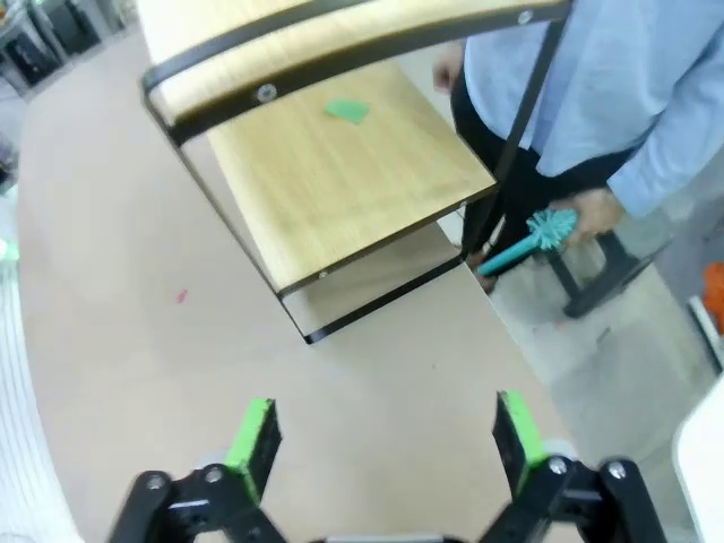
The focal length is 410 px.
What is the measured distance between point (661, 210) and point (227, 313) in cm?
117.9

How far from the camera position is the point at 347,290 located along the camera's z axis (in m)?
0.464

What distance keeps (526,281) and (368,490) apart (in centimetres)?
117.6

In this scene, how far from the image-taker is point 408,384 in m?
0.424

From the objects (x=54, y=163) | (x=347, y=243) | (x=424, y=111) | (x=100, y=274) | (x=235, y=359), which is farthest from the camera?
(x=54, y=163)

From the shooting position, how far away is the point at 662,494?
41.89 inches

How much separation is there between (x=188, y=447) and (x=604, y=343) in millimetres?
1401

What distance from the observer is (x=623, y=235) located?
0.929 meters

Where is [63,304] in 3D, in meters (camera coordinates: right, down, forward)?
(-0.419, 0.033, 0.469)

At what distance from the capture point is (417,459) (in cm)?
39.3

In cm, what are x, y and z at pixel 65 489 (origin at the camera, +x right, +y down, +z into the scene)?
(-38.1, 26.7, 37.6)

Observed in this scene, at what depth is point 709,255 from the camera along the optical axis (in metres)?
1.405

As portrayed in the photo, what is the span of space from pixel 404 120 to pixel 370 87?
5.4 centimetres

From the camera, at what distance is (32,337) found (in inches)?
17.80

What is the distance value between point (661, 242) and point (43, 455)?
1.515m

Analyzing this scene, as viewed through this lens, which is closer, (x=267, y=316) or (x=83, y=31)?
(x=267, y=316)

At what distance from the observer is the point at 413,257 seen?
476 mm

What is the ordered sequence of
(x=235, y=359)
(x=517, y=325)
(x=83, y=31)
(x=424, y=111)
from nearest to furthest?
(x=424, y=111) < (x=235, y=359) < (x=517, y=325) < (x=83, y=31)

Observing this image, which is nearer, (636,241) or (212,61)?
(212,61)

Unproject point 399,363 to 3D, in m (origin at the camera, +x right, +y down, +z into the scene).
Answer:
(0.042, 0.088, 0.432)

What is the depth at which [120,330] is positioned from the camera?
17.86 inches

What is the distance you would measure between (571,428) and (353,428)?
3.662 feet

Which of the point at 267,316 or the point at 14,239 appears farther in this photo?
the point at 14,239
